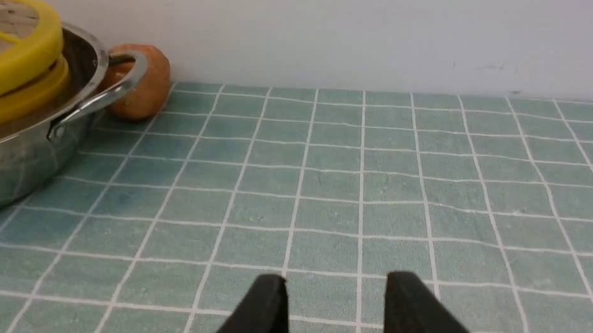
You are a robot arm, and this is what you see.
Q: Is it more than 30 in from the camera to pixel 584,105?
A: No.
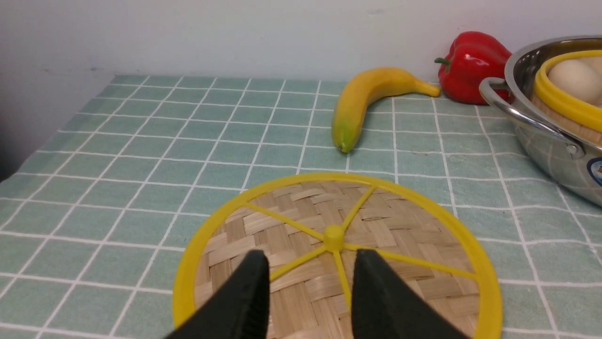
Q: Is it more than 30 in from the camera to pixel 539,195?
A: No.
